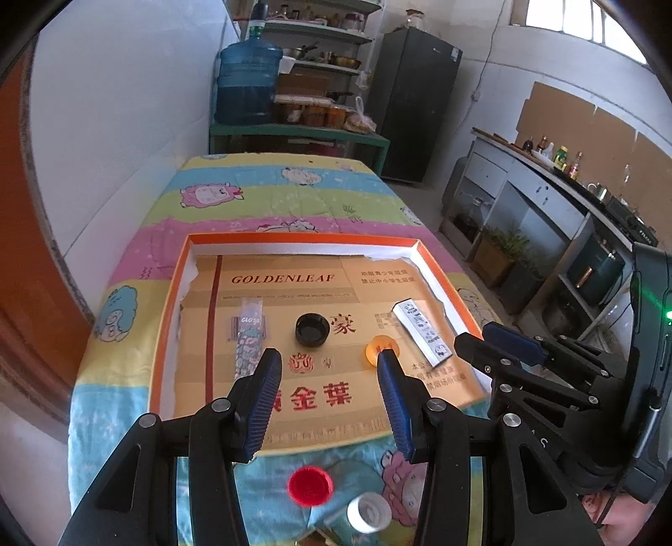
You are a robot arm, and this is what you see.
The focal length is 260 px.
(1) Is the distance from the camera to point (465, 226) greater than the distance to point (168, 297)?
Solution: yes
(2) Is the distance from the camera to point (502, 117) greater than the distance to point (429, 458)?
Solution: yes
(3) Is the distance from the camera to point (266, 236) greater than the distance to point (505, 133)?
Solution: no
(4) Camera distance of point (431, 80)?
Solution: It's roughly 1.53 m from the lens.
